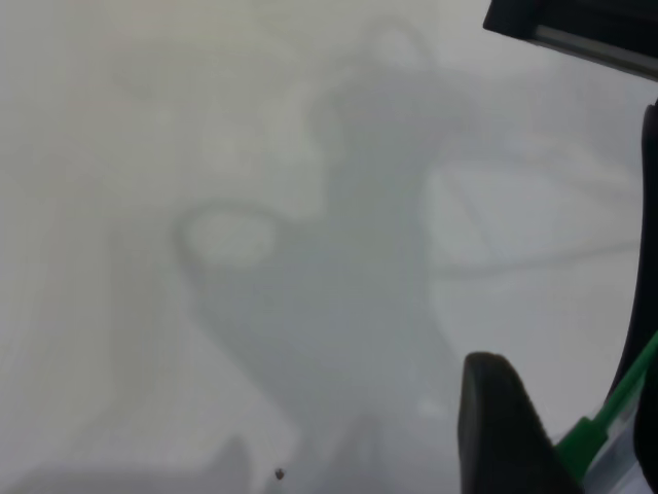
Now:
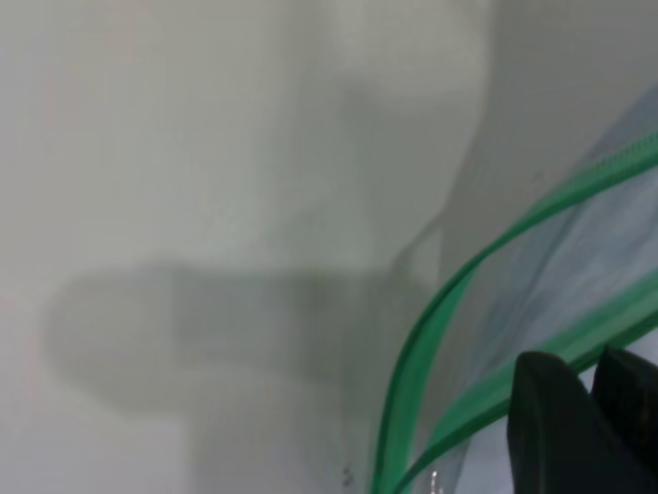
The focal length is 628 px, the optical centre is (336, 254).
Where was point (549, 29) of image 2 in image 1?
[156, 426]
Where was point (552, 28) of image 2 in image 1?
[158, 425]
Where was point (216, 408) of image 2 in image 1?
out of view
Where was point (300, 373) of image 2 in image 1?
out of view
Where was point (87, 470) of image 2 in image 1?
out of view
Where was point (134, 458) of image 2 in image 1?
out of view
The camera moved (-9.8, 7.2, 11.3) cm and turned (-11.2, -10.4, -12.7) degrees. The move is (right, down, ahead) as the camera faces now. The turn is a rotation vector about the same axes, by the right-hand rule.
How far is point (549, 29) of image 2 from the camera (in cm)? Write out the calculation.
Same point in image 1: (156, 426)
Lens distortion: small
With the camera's turn undone = (156, 426) rotated by (11.2, 10.4, 12.7) degrees = (259, 268)
Parallax in x = 259 - 549 = -290 px
Pixels from centre = 259 - 336 = -77 px
Depth = (focal length · move right - pixels from centre · move ahead) / parallax = (628 · (-9.8) - (-77) · 11.3) / (-290) = (-6154.4 - (-870.1)) / (-290) = -5284.3 / (-290) = 18.2 cm
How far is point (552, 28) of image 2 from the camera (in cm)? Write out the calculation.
Same point in image 1: (158, 425)
Lens distortion: small
With the camera's turn undone = (158, 425) rotated by (11.2, 10.4, 12.7) degrees = (261, 267)
Parallax in x = 261 - 552 = -291 px
Pixels from centre = 261 - 336 = -75 px
Depth = (focal length · move right - pixels from centre · move ahead) / parallax = (628 · (-9.8) - (-75) · 11.3) / (-291) = (-6154.4 - (-847.5)) / (-291) = -5306.9 / (-291) = 18.2 cm
